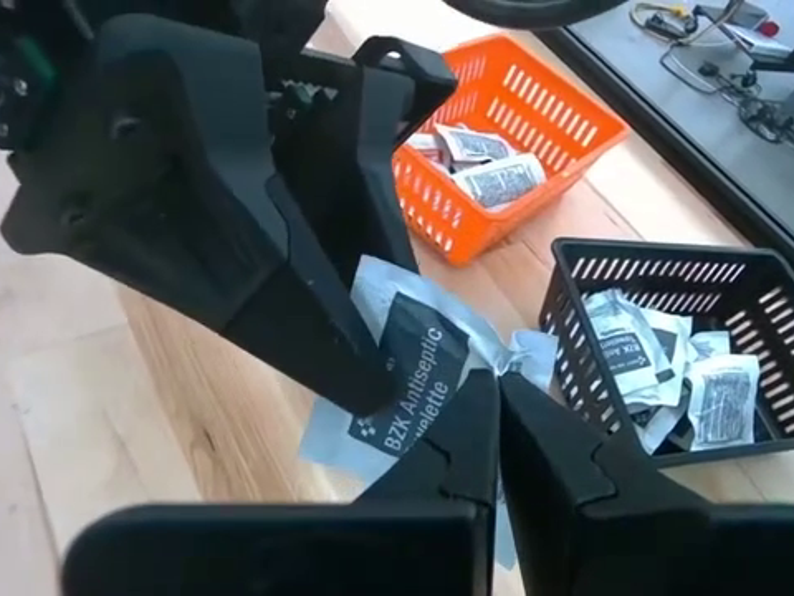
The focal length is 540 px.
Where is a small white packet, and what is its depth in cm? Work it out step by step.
Position in the image: (634, 355)
Edge pixels: (605, 292), (648, 386)
Size in the image = √((648 - 605)² + (386 - 292)²) = 103 px
Actual size ≈ 5.1 cm
Depth = focal length · actual size / size in the image = 540 · 5.1 / 103 = 26.7 cm
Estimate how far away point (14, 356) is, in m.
0.20
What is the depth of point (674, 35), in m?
2.55
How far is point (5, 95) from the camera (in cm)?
8.0
